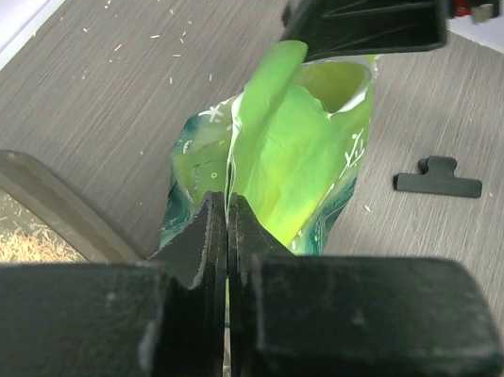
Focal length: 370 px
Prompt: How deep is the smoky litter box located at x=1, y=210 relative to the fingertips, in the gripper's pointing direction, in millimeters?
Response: 140 millimeters ahead.

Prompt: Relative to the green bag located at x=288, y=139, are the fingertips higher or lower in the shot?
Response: In the shot, the fingertips appear lower than the green bag located at x=288, y=139.

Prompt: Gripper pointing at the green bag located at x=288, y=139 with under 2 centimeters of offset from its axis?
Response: Nope.

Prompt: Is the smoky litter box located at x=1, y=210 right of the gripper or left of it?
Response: Left, no doubt.

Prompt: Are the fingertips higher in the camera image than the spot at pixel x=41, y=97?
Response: Nope.

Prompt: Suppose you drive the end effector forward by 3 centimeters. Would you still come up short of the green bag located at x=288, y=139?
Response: Yep.

